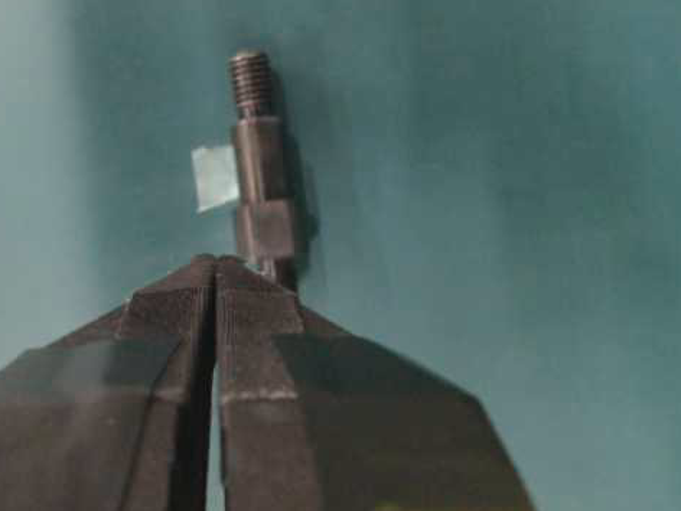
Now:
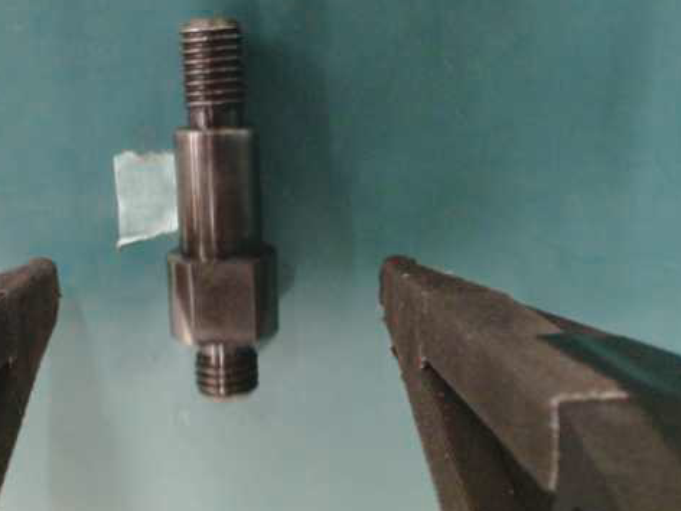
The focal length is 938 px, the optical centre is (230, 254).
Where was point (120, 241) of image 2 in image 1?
[199, 209]
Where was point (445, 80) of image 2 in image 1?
[407, 81]
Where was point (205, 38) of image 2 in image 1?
[245, 62]
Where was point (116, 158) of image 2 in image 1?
[193, 152]
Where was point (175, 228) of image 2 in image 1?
[236, 195]
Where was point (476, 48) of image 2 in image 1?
[425, 58]
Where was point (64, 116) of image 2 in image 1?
[158, 128]
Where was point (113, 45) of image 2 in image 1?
[186, 79]
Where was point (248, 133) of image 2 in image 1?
[277, 119]
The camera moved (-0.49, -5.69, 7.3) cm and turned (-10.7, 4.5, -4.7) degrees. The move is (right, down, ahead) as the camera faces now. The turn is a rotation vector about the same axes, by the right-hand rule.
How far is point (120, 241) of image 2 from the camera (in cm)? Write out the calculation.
Match in image 1: (199, 209)
Lens distortion: small
With the camera's turn undone = (199, 209) rotated by (10.7, -4.5, 4.7) degrees = (134, 23)
Parallax in y = 23 - 241 = -218 px
Pixels from centre = 23 - 254 = -231 px
Depth = (focal length * move down - pixels from centre * move ahead) / parallax = (938 * (-5.69) - (-231) * 7.3) / (-218) = (-5337.22 - (-1686.3)) / (-218) = -3650.92 / (-218) = 16.7 cm
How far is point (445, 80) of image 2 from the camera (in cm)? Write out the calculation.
Match in image 1: (407, 81)
Lens distortion: small
With the camera's turn undone = (407, 81) rotated by (10.7, -4.5, 4.7) degrees = (360, -92)
Parallax in y = -92 - 80 = -172 px
Pixels from centre = -92 - 254 = -346 px
Depth = (focal length * move down - pixels from centre * move ahead) / parallax = (938 * (-5.69) - (-346) * 7.3) / (-172) = (-5337.22 - (-2525.8)) / (-172) = -2811.42 / (-172) = 16.3 cm
